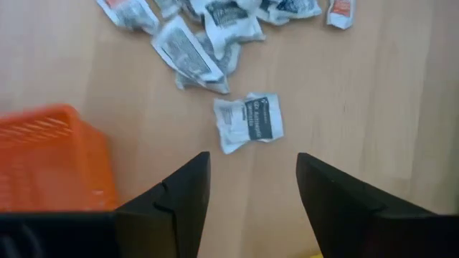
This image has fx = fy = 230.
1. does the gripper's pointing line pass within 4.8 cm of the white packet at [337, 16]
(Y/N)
N
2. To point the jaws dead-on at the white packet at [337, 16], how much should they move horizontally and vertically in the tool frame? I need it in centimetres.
You'd move 8.0 cm to the right and 7.6 cm up.
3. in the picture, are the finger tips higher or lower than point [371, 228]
In the picture, the finger tips appear higher than point [371, 228].
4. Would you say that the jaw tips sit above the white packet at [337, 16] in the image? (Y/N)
N.
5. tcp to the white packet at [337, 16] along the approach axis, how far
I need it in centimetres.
Close to 12.1 cm.
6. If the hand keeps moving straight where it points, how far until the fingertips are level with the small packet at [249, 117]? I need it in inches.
3.3 in ahead.
